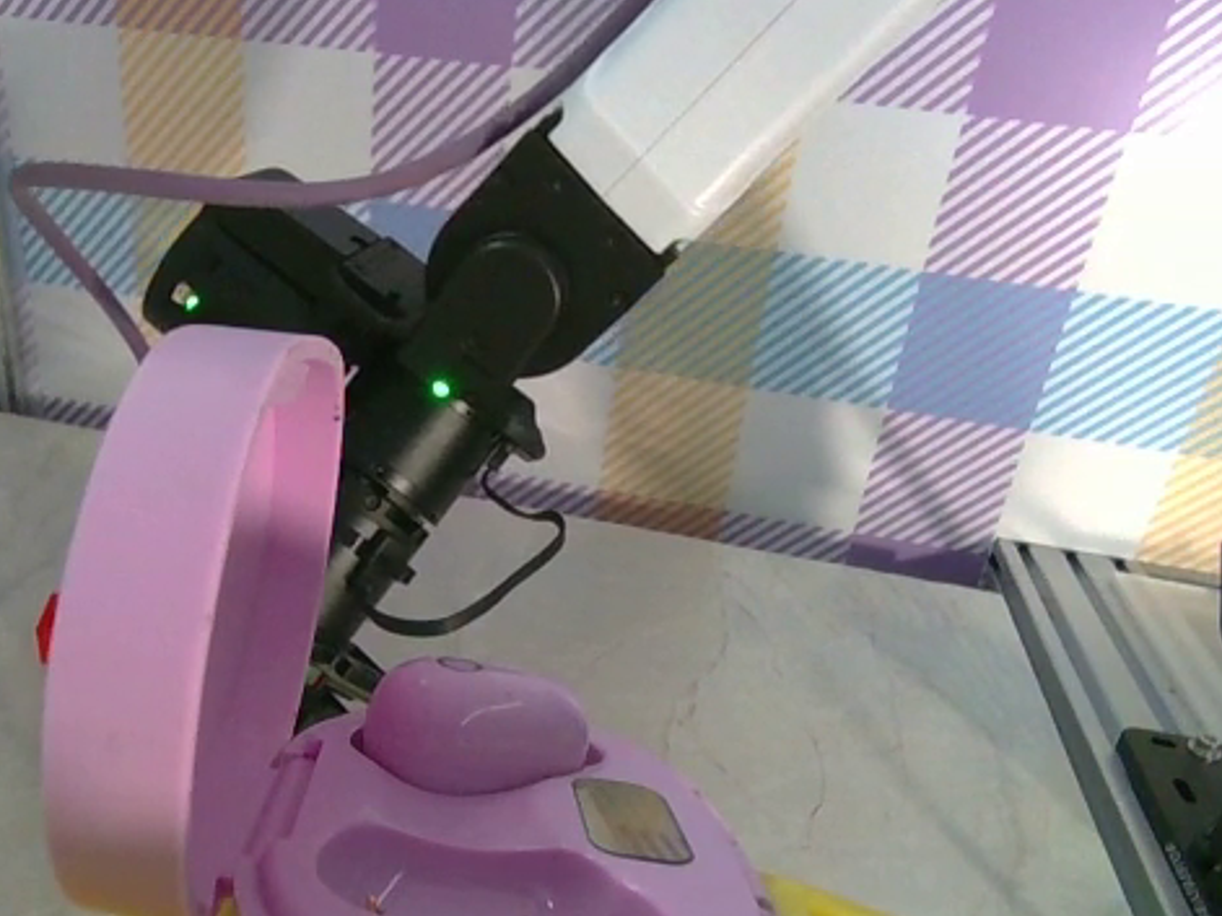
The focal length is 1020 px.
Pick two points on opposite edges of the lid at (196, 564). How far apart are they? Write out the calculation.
True size ~ 3.6 cm
Edge pixels: (126, 915), (243, 330)
Size in the image = sqrt((243 - 126)**2 + (915 - 330)**2) = 597 px
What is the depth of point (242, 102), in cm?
66.1
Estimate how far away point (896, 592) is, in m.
0.592
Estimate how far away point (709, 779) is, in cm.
43.0
